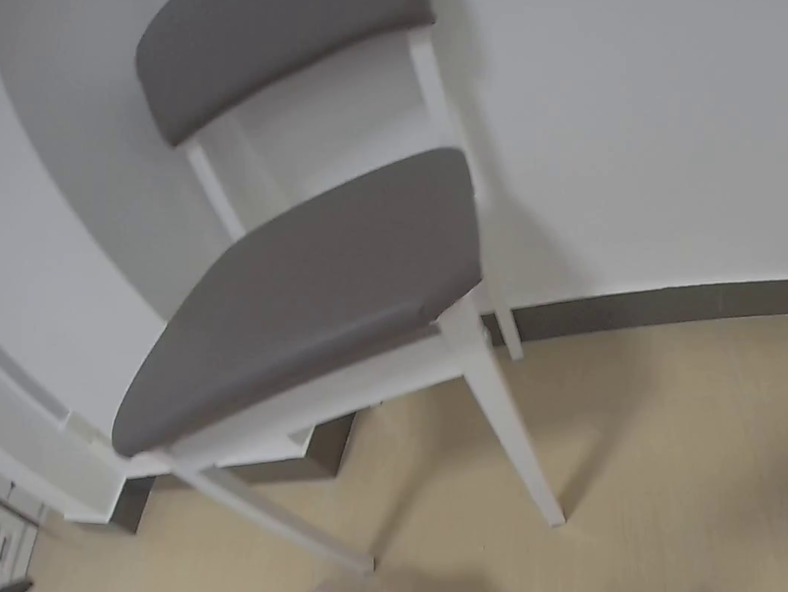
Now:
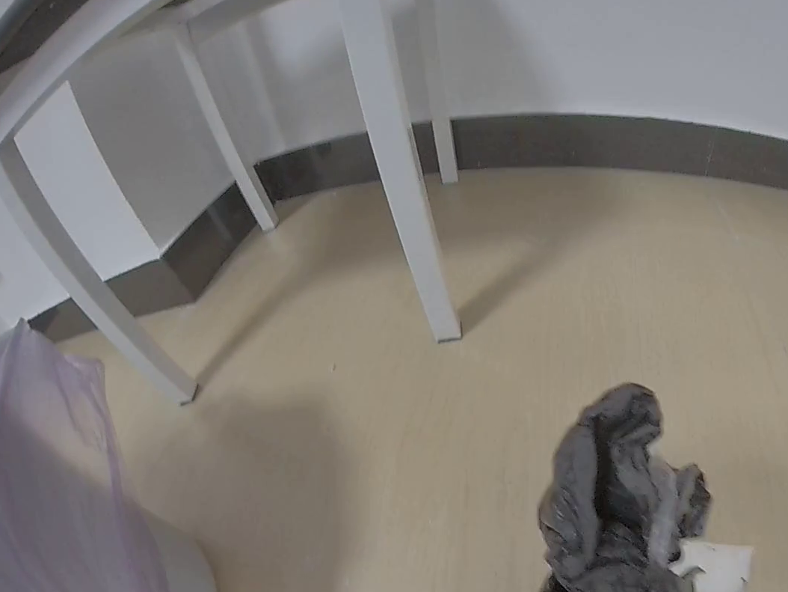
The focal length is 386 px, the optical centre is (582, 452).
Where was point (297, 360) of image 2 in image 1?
[452, 541]
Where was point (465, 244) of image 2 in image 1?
[548, 433]
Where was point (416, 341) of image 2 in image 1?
[536, 526]
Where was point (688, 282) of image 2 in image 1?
[711, 451]
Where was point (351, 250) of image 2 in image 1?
[460, 437]
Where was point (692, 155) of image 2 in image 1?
[706, 306]
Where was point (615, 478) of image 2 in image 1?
out of view
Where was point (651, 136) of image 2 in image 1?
[671, 300]
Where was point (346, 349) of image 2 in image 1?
[487, 533]
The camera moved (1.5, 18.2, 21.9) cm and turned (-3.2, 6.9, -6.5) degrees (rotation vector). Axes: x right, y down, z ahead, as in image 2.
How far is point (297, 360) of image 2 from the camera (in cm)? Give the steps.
In image 1: (452, 541)
Lens distortion: too large to triangulate
Depth ~ 35.2 cm
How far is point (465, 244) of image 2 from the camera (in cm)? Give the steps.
In image 1: (548, 433)
Lens distortion: too large to triangulate
Depth ~ 44.6 cm
